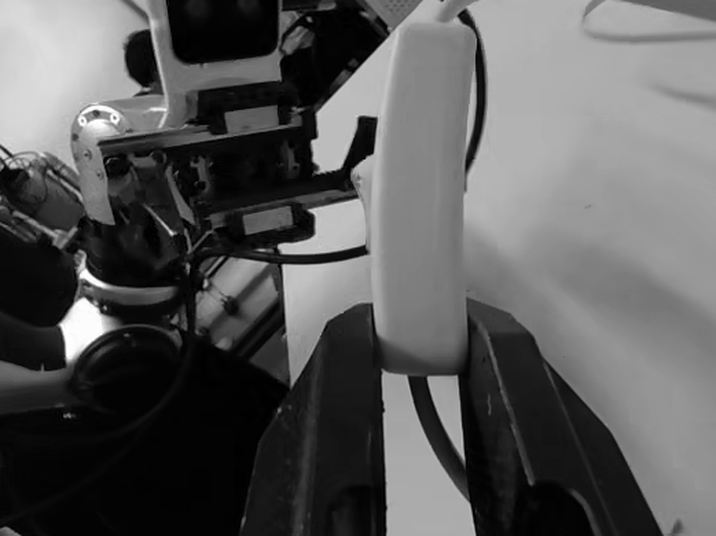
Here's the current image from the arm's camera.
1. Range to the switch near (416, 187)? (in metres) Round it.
0.08 m
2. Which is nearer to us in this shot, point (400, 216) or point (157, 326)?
point (400, 216)
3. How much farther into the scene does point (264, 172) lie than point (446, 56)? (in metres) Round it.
0.13 m
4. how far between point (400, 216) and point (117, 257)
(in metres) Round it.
0.28 m
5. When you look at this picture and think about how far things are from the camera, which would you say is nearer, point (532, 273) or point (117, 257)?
point (532, 273)
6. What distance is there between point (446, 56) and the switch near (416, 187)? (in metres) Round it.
0.02 m
